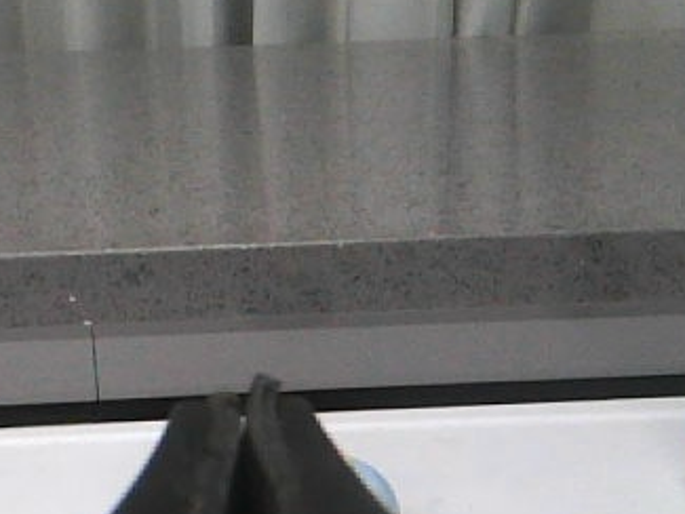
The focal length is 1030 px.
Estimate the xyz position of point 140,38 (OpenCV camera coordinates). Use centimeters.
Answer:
(-22.0, -23.8, 110.7)

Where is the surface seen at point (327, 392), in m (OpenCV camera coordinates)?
(-0.008, 0.073, 0.563)

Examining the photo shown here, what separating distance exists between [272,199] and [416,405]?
0.14 m

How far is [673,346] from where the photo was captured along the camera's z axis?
0.56m

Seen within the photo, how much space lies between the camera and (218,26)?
1079 mm

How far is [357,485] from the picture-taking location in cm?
9.9

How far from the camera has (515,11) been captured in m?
1.12

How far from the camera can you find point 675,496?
1.594ft

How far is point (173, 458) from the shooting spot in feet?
0.35

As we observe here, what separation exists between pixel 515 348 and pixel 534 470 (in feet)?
0.25

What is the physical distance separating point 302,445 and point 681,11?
3.821 feet

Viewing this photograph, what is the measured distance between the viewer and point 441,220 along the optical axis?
0.54 metres

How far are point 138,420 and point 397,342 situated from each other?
5.69 inches

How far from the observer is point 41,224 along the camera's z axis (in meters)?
0.54

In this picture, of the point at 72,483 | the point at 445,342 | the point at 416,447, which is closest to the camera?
the point at 72,483

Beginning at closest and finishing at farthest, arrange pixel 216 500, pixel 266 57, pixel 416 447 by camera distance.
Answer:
1. pixel 216 500
2. pixel 416 447
3. pixel 266 57

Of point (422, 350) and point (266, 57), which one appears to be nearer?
point (422, 350)

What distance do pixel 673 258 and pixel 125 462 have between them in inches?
11.44

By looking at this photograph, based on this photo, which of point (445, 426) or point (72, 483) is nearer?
point (72, 483)

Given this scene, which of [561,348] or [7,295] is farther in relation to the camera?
[561,348]

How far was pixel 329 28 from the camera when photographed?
3.682 ft

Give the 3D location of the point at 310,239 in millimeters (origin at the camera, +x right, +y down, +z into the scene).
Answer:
(-16, -9, 518)

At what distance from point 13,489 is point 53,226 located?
0.14 m
